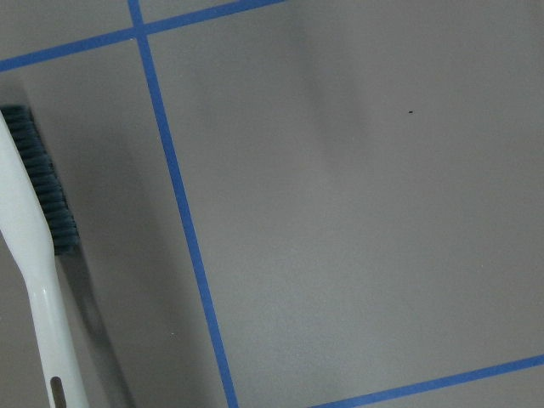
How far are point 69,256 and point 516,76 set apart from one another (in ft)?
1.506

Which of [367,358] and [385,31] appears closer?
[385,31]

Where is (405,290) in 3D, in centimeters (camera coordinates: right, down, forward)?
(12.9, 8.5, 38.3)

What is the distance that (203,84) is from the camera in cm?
36.9

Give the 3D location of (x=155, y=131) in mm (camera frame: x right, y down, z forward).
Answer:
(-112, -68, 373)

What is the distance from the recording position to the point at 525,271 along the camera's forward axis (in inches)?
15.00

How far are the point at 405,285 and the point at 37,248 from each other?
1.091 feet

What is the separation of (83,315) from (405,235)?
1.062 ft

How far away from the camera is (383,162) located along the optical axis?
1.226 feet

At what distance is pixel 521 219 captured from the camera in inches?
14.85

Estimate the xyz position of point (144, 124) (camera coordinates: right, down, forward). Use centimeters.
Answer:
(-12.1, -7.4, 37.2)

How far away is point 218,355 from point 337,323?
0.122 metres

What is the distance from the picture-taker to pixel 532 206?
1.234ft

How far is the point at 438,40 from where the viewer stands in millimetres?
365

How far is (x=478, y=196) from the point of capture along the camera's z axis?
376 millimetres

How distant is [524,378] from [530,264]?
115 mm

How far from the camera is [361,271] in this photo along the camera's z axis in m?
0.382

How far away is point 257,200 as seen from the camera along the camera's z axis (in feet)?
1.238

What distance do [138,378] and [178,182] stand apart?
0.657 feet
